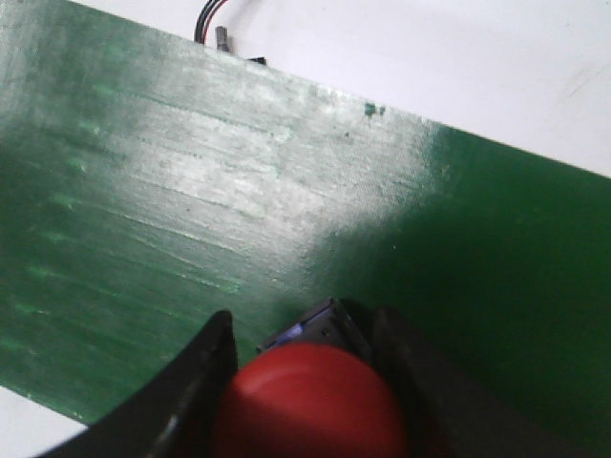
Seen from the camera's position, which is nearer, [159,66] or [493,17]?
[159,66]

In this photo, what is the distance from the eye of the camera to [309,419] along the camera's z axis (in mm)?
85

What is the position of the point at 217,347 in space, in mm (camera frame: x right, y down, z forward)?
(-17, 26, 93)

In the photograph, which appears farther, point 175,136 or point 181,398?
point 175,136

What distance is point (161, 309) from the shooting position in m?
0.173

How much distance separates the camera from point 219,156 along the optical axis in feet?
0.566

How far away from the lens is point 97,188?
0.178 metres

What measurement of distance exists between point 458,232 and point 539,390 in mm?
58

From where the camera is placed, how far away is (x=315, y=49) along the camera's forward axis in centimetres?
24.4

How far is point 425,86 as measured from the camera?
0.775 ft

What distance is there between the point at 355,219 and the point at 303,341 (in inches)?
2.03

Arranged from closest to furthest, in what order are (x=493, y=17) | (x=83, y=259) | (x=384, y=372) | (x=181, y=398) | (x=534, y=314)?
1. (x=181, y=398)
2. (x=384, y=372)
3. (x=534, y=314)
4. (x=83, y=259)
5. (x=493, y=17)

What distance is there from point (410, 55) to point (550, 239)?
0.404 ft

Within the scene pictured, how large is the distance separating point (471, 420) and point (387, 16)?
0.217 m

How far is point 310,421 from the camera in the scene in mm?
84

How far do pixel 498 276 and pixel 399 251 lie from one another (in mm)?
34

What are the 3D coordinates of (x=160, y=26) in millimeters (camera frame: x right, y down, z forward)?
(-76, -103, 255)

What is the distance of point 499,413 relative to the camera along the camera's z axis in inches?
2.79

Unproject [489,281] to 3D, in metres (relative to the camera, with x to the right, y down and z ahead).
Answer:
(0.063, 0.021, 0.159)

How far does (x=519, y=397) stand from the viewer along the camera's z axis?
0.157m

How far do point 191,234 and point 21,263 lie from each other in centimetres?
6.8

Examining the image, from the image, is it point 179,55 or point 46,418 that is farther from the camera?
point 46,418

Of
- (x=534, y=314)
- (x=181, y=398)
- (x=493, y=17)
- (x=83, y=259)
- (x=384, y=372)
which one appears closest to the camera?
(x=181, y=398)
